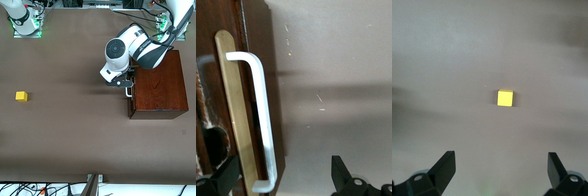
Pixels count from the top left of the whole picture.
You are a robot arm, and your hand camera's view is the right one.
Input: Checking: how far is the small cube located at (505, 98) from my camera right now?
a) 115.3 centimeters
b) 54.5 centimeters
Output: b)
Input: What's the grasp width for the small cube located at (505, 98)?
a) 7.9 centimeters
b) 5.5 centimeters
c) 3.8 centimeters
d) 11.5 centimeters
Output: b)
